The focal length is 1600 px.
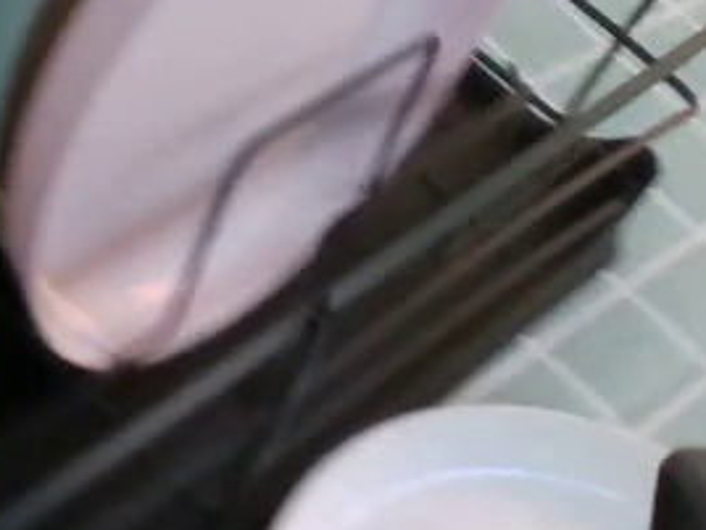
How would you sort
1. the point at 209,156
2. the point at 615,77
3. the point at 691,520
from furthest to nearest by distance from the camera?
the point at 615,77
the point at 209,156
the point at 691,520

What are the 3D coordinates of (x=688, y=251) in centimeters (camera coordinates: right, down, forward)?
(11.9, -0.5, 59.2)

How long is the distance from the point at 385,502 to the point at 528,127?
0.178 m

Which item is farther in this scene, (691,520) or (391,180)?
(391,180)

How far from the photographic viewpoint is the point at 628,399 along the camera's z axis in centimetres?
53.4

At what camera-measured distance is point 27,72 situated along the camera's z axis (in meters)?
0.362

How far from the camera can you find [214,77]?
0.414 meters

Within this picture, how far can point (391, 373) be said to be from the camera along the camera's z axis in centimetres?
49.2

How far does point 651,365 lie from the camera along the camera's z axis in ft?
1.801

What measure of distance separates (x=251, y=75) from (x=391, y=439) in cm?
11.8

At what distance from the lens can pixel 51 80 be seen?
342 millimetres

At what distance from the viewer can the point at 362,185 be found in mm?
493

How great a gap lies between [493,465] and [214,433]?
0.288 ft

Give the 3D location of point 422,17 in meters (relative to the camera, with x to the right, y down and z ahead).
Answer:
(0.020, -0.072, 0.464)

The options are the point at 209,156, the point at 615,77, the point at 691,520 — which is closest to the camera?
the point at 691,520

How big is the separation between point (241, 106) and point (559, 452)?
0.149m

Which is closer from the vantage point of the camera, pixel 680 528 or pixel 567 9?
pixel 680 528

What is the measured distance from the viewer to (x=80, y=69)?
337mm

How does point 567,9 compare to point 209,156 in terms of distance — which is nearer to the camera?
point 209,156

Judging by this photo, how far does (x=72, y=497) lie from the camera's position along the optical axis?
16.77 inches

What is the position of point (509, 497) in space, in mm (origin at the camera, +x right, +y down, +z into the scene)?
(45, 68, 487)

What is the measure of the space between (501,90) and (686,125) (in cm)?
8.5

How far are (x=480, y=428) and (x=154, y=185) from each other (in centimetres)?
13.1
